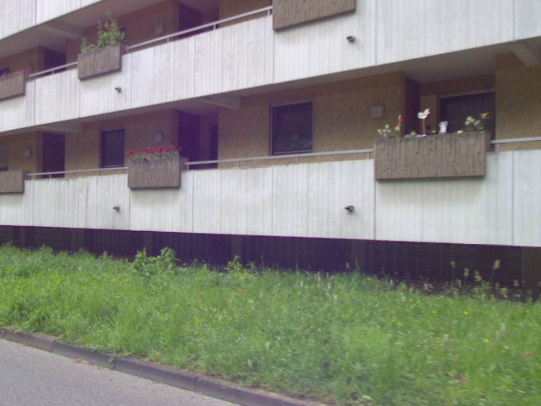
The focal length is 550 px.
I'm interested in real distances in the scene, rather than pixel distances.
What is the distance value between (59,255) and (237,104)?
5870mm

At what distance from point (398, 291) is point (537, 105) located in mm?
3515

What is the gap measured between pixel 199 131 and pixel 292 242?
4462 mm

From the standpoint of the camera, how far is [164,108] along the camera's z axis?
1355cm

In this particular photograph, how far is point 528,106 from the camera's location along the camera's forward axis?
922 centimetres

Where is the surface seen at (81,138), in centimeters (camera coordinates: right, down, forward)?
(-555, -184, 1546)

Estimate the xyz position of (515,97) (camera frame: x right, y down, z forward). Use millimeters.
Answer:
(3826, -1618, 9299)

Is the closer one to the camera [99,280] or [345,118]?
[99,280]

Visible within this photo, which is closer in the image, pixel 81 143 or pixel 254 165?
pixel 254 165

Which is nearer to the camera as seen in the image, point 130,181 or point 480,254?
point 480,254

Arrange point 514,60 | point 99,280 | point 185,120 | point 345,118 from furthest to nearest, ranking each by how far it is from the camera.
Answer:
point 185,120
point 345,118
point 514,60
point 99,280

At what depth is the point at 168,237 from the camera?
13.6 metres

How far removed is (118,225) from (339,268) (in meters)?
5.05

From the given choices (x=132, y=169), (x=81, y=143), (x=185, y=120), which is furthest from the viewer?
(x=81, y=143)

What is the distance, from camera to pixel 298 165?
31.8 ft

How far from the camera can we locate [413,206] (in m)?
8.62

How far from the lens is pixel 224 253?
1269cm

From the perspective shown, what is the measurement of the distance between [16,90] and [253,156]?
7.56 metres

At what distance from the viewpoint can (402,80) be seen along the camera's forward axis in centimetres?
1041

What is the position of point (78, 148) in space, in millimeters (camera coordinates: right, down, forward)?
(-5655, -1566, 15524)

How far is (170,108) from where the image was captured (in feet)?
44.1

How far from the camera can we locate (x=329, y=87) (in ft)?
36.4

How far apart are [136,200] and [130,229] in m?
0.65
